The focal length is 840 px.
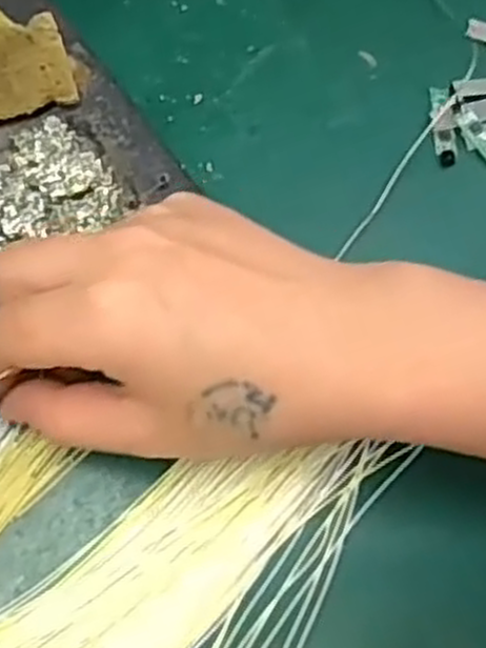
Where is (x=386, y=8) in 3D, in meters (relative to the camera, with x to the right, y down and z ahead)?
(0.062, -0.137, 0.360)

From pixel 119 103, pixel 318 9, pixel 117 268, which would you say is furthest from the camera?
pixel 318 9

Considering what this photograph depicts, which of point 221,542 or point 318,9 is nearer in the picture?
point 221,542

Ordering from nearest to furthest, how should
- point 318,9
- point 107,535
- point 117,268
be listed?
point 117,268 < point 107,535 < point 318,9

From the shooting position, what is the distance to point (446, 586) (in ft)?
0.957

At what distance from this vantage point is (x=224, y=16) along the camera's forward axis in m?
0.350

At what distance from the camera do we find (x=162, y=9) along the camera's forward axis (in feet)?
1.137

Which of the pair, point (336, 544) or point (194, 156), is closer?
point (336, 544)

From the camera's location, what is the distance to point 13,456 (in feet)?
0.920

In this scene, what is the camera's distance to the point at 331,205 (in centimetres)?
32.6

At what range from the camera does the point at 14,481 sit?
0.279m

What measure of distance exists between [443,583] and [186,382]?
0.390ft

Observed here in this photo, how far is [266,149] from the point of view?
333mm

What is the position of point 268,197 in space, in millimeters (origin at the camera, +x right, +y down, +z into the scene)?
(10, -49, 326)

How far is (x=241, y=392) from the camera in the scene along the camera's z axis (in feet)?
0.772

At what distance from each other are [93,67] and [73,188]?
0.183 ft

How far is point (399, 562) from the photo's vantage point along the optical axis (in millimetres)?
290

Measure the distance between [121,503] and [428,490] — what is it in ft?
0.336

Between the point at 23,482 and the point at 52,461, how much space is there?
0.037ft

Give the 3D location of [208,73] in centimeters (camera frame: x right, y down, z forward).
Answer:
(-1.4, -10.4, 34.0)

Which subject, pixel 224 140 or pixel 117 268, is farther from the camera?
pixel 224 140

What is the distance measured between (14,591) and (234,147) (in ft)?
0.588

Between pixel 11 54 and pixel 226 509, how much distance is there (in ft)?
0.600
